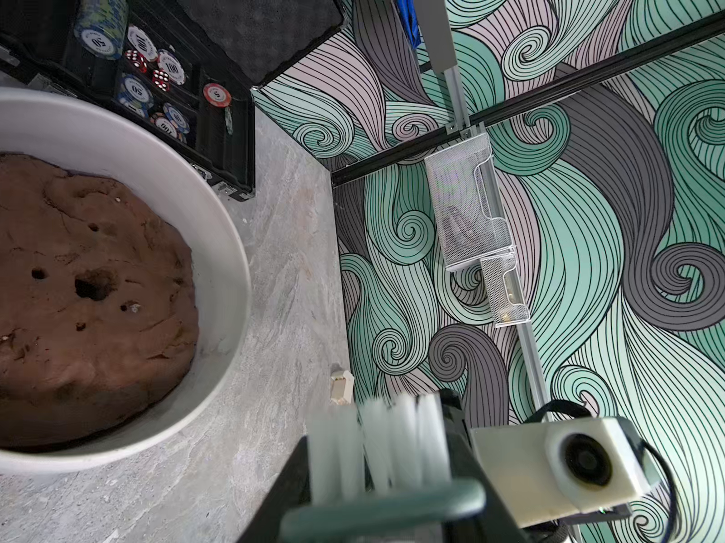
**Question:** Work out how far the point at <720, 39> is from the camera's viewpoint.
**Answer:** 21.8 in.

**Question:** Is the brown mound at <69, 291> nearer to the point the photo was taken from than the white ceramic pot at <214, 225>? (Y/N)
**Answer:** Y.

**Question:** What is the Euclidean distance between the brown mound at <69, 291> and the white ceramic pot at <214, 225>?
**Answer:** 4.2 in.

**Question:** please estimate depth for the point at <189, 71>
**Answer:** 18.7 in.

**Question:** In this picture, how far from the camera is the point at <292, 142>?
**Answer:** 28.8 in.

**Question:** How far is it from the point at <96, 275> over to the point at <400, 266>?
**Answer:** 25.7 in.

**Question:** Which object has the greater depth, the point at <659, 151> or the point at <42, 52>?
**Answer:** The point at <659, 151>.

